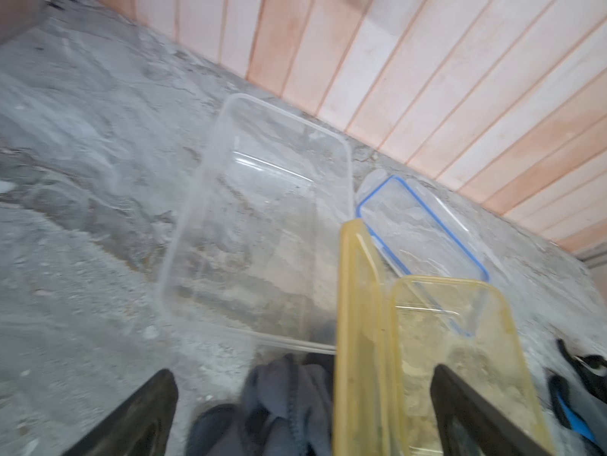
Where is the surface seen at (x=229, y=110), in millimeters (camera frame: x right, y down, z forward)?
(-107, -159, 373)

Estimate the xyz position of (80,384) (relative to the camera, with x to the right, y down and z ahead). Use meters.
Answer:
(-0.162, 0.106, 0.183)

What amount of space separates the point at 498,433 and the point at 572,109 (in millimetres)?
576

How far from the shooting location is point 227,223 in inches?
11.35

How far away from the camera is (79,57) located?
0.317m

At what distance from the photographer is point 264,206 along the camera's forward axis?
0.318 meters

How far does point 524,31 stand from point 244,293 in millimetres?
496

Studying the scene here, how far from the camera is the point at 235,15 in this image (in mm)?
375

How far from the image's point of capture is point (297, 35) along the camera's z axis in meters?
0.388

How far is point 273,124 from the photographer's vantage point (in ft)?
1.303

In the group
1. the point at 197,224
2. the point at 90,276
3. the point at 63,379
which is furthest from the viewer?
the point at 197,224

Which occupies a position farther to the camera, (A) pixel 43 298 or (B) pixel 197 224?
(B) pixel 197 224

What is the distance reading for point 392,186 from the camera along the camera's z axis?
44.1 cm

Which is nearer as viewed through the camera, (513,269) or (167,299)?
(167,299)

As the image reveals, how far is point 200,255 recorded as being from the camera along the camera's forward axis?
26.0 centimetres

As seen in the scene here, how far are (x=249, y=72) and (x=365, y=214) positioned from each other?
0.297m

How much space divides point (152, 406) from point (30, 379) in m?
0.183
